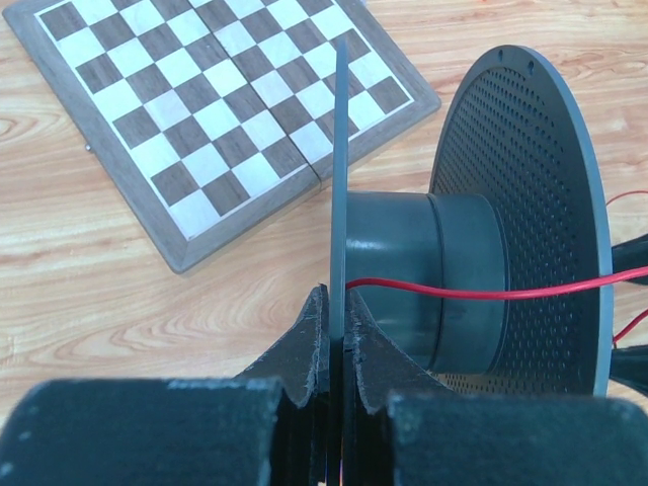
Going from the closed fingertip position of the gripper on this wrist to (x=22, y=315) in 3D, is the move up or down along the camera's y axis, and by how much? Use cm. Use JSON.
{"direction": "down", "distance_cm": 4.0}

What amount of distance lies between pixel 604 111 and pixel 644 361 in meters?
0.331

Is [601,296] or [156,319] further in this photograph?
[156,319]

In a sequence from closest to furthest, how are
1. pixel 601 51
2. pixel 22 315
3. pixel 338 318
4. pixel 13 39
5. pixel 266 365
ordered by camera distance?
1. pixel 266 365
2. pixel 338 318
3. pixel 22 315
4. pixel 13 39
5. pixel 601 51

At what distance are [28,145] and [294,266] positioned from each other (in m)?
0.256

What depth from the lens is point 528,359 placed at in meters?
0.137

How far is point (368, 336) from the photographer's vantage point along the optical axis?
0.101 metres

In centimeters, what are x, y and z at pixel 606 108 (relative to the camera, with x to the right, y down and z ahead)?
(30.5, -14.5, 45.7)

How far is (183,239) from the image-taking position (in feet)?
1.179

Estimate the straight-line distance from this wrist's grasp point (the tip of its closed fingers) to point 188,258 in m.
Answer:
0.236

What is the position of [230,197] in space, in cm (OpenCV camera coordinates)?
(-7.8, -3.8, 37.1)

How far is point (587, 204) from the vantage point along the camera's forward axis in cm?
10.7

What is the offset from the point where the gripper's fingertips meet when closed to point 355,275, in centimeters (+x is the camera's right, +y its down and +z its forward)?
(0.7, -0.7, 0.4)

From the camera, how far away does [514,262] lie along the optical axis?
0.147 metres

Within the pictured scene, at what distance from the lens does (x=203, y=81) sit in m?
0.394

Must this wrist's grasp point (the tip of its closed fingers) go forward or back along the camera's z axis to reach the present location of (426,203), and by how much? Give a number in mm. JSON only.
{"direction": "forward", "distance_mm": 27}

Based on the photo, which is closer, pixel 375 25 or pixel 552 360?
pixel 552 360

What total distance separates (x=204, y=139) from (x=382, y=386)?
1.138 ft

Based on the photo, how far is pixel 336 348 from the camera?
0.097m

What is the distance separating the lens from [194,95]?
1.278 feet

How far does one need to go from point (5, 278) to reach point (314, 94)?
303mm

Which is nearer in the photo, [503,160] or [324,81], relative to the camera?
[503,160]

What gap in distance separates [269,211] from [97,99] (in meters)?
0.177

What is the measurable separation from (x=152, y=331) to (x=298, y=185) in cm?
17.1

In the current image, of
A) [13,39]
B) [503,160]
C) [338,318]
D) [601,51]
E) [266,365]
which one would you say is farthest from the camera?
[601,51]

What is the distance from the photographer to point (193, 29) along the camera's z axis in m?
0.405

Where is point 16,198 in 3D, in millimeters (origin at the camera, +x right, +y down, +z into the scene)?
(-262, -37, 380)
